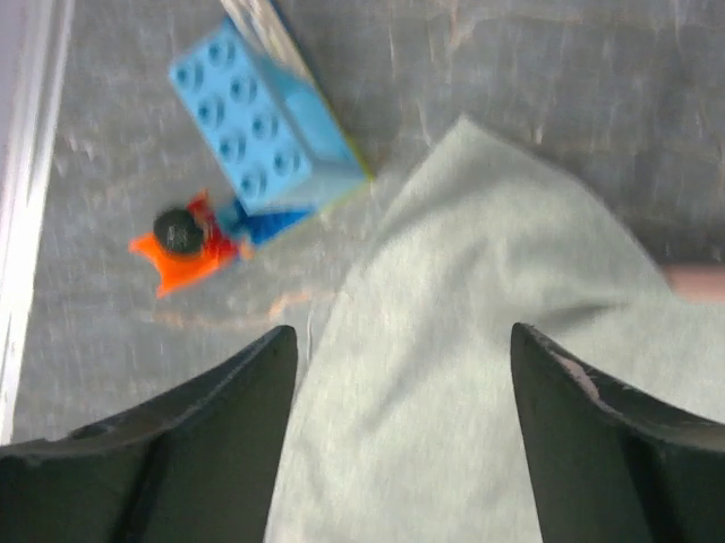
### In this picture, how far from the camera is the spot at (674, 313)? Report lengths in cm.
26.9

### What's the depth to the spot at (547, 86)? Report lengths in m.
0.269

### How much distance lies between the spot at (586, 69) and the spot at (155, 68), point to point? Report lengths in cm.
26.2

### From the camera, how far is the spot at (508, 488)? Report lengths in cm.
30.8

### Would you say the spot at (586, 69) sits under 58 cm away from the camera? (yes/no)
yes

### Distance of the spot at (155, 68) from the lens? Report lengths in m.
0.322

